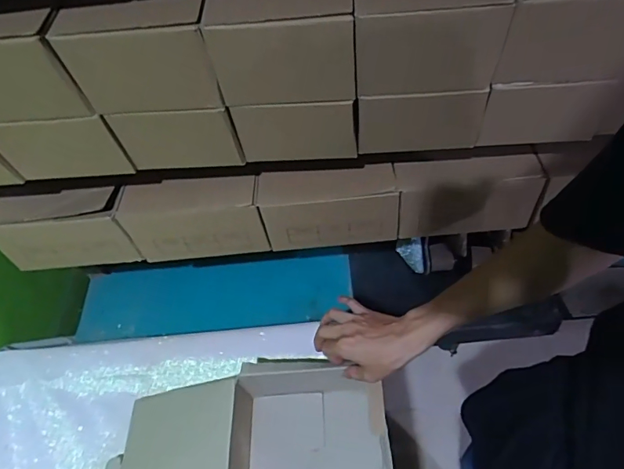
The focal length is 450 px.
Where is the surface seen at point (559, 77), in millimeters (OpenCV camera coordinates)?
(252, -160, 435)

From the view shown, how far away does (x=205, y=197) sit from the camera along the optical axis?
618mm

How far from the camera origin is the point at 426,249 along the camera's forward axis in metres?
0.870

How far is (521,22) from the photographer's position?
1.248 feet

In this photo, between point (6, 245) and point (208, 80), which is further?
point (6, 245)

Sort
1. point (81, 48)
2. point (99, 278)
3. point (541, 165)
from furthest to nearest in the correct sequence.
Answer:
point (99, 278)
point (541, 165)
point (81, 48)

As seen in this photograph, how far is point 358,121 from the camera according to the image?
0.490 meters

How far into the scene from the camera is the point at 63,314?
91.8cm

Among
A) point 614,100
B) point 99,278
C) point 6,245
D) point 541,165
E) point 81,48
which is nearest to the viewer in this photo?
point 81,48

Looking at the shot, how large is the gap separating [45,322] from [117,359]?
0.236m

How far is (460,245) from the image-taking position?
84.9 cm

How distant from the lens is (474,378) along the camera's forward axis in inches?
53.41

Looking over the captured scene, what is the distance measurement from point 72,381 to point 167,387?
6.03 inches

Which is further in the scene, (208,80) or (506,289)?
(506,289)

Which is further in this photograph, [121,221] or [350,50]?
[121,221]

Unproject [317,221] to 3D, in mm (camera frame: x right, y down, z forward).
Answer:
(8, -19, 638)

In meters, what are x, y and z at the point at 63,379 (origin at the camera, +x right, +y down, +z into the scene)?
(-0.390, 0.227, 0.738)

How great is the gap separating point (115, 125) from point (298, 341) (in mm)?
433

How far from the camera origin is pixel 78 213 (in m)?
0.632

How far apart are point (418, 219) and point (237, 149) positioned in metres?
0.280

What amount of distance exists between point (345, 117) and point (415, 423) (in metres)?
1.158

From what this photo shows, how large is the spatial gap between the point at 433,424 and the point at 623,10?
1.247 meters

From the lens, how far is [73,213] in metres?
0.635
